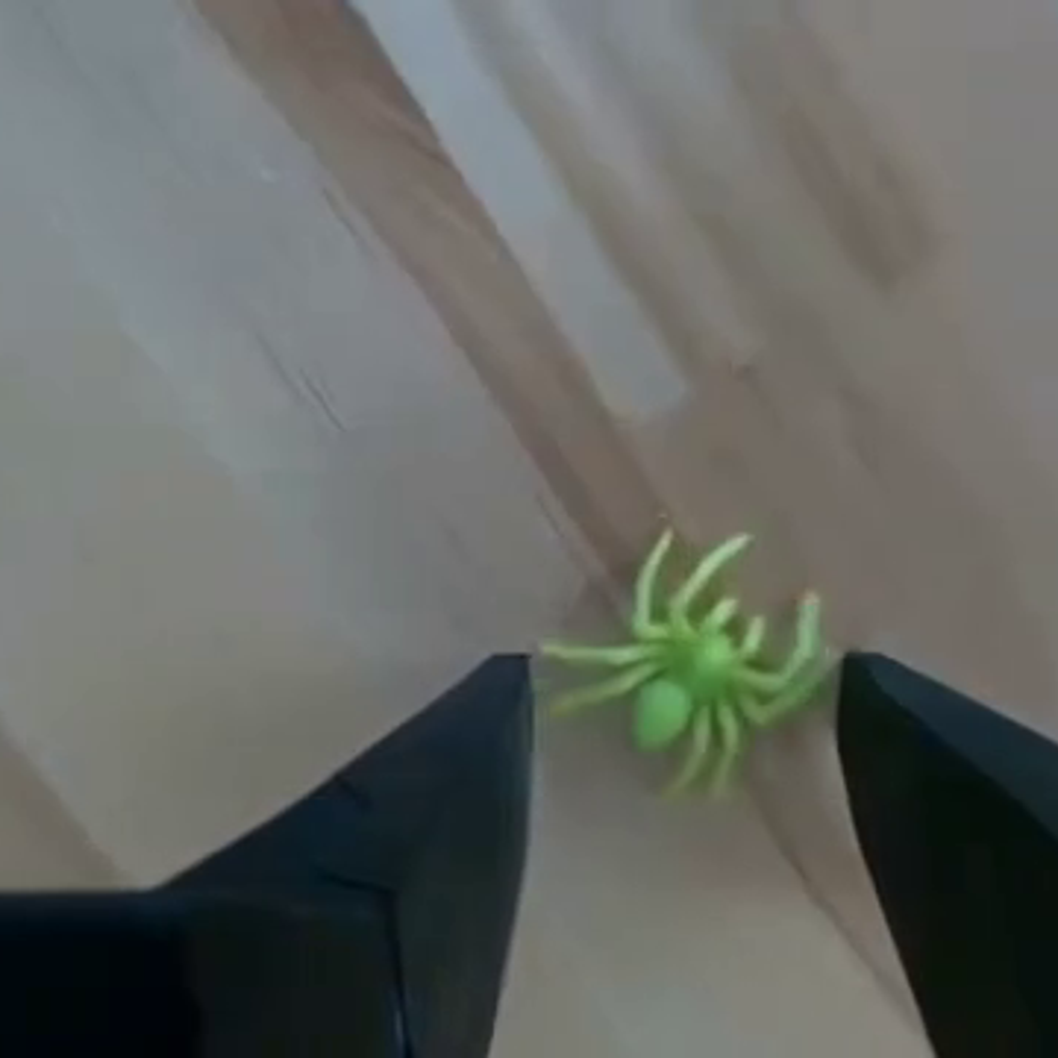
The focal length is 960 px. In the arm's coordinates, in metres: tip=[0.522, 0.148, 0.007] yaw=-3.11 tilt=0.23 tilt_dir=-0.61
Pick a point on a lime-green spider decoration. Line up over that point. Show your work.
Lime-green spider decoration: at (686, 677)
Going straight down, the gripper lands at: (700, 678)
Gap right in the picture ≈ -0.002 m
Gap up in the picture ≈ 0.000 m
Picture right, in the arm's axes = (cos(yaw), sin(yaw)) = (cos(-3.11), sin(-3.11)) = (-1.000, -0.032)
Picture up, in the arm's axes = (-sin(yaw), cos(yaw)) = (0.032, -1.000)
Move = gap right × picture right + gap up × picture up = -0.002 × (-1.000, -0.032) + 0.000 × (0.032, -1.000) = (0.002, 0.000) m
Target = tip + move = (0.522, 0.148) + (0.002, 0.000) = (0.524, 0.148) m
Distance to move = √(0.002² + 0.000²) = 0.002 m
Lined up before moving (within 0.02 m)? 0.002 < 0.02, so yes
